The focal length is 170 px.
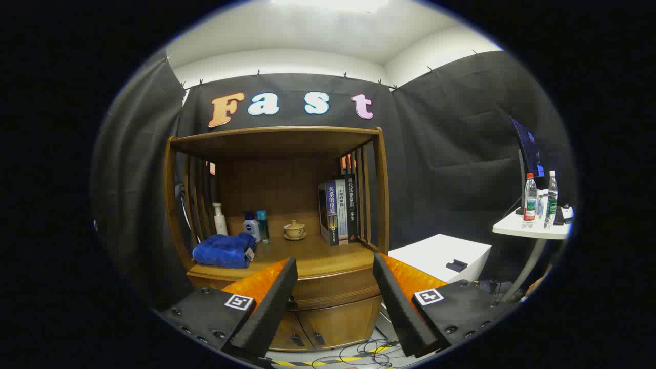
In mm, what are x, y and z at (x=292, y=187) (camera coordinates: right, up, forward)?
(-171, 18, 703)

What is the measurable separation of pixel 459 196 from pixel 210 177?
1.445 metres

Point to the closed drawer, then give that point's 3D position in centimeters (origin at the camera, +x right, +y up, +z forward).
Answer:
(333,287), at (0.2, -28.1, 36.2)

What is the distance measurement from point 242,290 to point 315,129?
1.234 feet

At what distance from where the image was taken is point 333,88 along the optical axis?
118.8cm

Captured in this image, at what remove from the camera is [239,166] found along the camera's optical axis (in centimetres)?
63.7

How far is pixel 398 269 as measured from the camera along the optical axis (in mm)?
110

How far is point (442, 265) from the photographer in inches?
19.37

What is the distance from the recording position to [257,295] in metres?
0.077

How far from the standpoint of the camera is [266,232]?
1.968 feet

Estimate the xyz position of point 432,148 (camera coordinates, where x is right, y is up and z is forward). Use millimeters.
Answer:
(789, 390, 1119)

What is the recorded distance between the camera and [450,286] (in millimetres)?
62

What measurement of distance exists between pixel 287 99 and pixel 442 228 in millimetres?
1629

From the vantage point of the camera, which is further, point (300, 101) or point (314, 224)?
point (300, 101)

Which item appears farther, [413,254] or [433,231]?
[433,231]

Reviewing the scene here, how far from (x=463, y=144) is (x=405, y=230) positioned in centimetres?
91.4

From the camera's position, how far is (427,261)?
0.562m

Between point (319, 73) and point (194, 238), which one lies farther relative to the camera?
point (319, 73)

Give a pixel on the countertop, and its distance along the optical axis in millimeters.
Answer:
(328, 262), 431 millimeters
